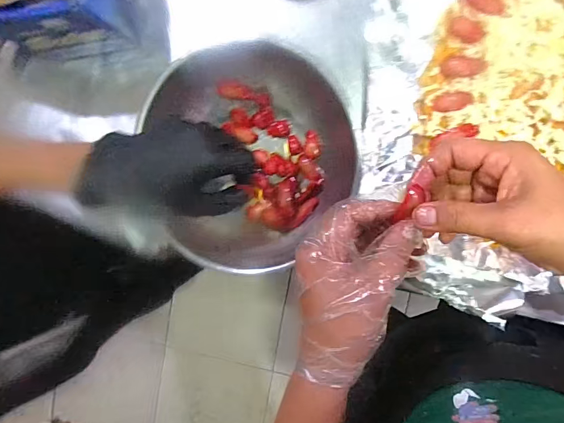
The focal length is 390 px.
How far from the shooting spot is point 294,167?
1.442 feet

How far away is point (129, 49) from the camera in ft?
1.598

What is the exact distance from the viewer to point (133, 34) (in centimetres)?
48.0

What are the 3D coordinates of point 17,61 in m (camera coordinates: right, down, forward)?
(-0.296, -0.170, 0.487)

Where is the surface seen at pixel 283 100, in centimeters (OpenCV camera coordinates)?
(0.4, -12.0, 43.5)

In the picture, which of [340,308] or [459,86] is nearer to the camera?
[340,308]

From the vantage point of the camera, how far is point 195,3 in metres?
0.480

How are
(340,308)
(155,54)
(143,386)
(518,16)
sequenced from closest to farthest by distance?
(340,308) < (518,16) < (155,54) < (143,386)

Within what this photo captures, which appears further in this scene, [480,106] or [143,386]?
[143,386]

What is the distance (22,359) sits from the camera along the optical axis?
67.5 centimetres

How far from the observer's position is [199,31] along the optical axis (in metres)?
0.480

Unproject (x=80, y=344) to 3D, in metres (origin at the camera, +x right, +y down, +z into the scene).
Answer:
(-0.387, 0.262, 0.800)

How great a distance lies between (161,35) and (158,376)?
1370 millimetres

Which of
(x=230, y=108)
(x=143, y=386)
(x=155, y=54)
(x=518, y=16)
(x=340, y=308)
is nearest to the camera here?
(x=340, y=308)

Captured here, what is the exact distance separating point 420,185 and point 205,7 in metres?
0.359

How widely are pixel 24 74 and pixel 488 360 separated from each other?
0.597 m

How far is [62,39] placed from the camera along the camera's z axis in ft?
1.459

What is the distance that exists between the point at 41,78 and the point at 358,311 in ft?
1.539

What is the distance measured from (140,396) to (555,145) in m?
1.587

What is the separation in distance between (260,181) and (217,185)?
5.2cm

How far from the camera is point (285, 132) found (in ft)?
1.475

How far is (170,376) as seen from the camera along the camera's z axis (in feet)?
5.068

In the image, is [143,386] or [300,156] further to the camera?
[143,386]
